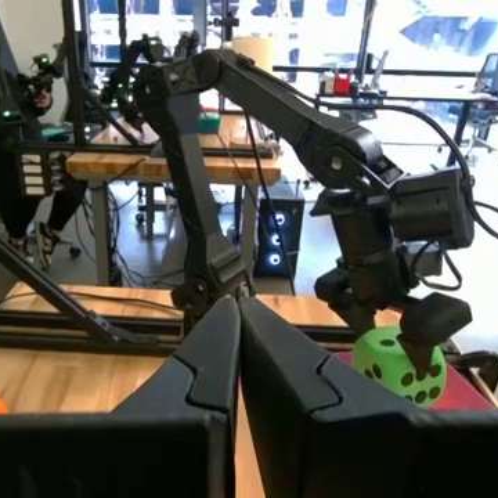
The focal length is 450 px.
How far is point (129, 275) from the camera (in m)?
2.340
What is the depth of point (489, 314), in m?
2.268
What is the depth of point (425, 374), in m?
0.451
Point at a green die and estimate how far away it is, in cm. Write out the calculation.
Location: (379, 360)
Opposite edges: (358, 340), (444, 385)
Span in the image = sqrt((444 - 358)**2 + (385 - 340)**2) = 97 px
Actual span ~ 9.6 cm
Distance = focal length * actual span / span in the image = 450 * 9.6 / 97 = 44.5 cm
